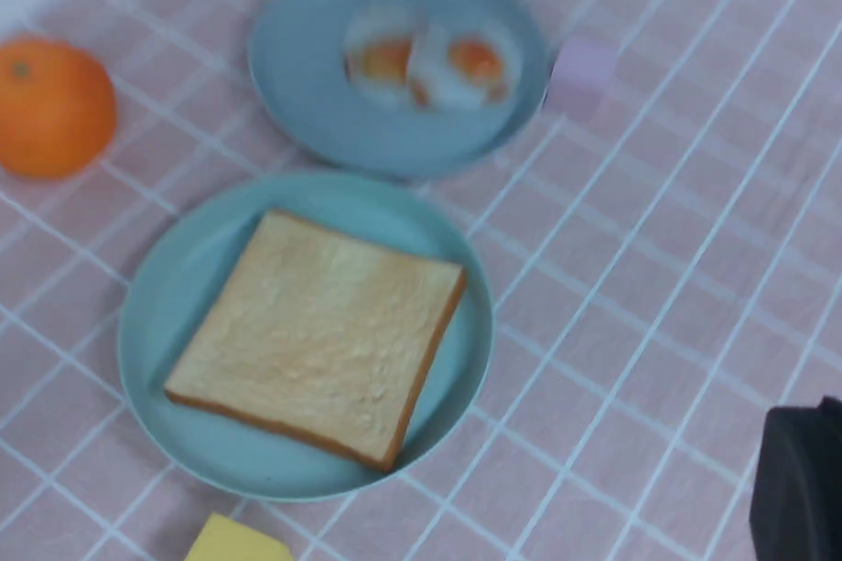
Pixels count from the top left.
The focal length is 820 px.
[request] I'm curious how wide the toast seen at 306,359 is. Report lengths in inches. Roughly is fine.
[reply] roughly 4 inches
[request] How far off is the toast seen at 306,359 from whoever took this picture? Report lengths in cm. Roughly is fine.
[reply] roughly 41 centimeters
